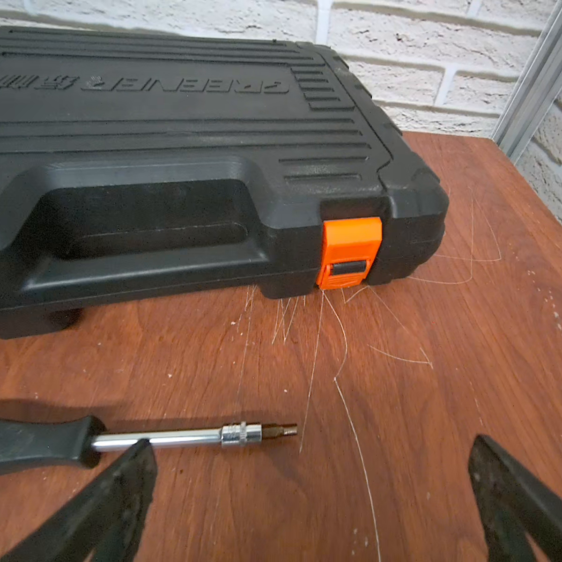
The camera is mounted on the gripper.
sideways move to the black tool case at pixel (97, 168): 4.3 inches to the left
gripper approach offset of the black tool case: 4.0 inches
